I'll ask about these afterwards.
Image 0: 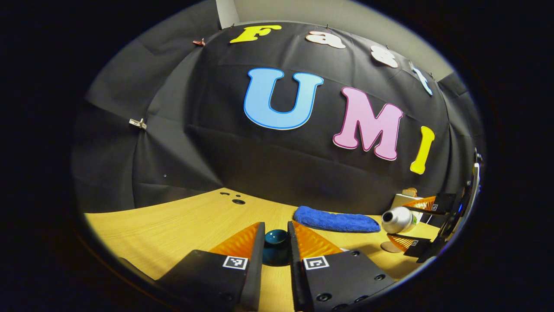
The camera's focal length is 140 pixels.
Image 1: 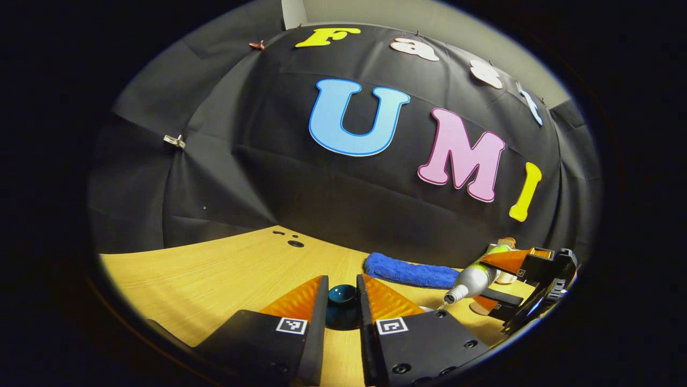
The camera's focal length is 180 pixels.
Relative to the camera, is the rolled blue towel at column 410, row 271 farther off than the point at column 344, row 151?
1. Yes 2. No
2
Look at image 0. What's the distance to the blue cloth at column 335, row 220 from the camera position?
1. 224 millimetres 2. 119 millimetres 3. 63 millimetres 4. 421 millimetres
4
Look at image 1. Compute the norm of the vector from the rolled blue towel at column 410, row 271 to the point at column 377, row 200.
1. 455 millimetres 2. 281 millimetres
2
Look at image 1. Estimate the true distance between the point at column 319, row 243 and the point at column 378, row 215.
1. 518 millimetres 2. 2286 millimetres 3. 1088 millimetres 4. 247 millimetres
4
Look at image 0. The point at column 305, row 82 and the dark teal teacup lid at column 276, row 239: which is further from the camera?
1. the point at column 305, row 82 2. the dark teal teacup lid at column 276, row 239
1
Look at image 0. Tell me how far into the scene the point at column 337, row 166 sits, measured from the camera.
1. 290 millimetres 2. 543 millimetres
2
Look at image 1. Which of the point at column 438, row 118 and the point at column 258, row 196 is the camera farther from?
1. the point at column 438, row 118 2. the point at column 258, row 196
2
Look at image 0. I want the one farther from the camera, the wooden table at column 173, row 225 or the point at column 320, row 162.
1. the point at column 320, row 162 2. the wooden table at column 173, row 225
1
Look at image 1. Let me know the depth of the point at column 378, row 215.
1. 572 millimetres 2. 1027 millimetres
1
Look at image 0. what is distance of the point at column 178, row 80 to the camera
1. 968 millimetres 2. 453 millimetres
2
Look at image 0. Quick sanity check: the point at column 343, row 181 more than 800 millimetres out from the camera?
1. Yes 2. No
2
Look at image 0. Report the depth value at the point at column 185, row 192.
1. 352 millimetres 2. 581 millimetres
2
